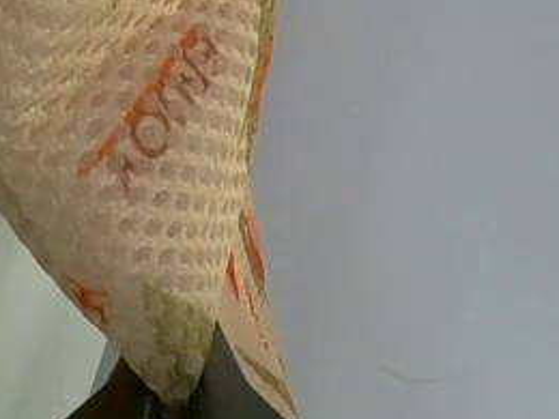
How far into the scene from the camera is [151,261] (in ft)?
0.319

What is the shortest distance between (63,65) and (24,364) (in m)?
0.352

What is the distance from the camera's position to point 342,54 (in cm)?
69.9

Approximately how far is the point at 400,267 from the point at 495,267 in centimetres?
7.5

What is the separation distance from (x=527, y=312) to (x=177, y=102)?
656 millimetres

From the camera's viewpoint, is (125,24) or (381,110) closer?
(125,24)

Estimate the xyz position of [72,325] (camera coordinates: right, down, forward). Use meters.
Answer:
(-0.126, 0.070, 0.499)

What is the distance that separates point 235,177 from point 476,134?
2.026 ft

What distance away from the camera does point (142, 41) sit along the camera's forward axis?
91 mm

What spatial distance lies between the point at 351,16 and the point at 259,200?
0.168 meters

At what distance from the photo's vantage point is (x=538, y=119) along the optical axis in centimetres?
70.1

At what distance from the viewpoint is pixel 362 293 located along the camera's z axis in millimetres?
709

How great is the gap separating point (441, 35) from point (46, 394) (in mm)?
422

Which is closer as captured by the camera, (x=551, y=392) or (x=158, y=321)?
(x=158, y=321)

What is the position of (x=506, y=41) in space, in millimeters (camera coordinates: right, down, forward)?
(179, -133, 698)

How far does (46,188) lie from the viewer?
0.288ft

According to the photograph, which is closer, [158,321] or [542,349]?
[158,321]

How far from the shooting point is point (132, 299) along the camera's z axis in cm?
9.7

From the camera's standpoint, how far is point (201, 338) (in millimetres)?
107

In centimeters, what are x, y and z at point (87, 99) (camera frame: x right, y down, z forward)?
(-2.0, -1.2, 8.8)

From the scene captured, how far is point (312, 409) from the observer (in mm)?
716
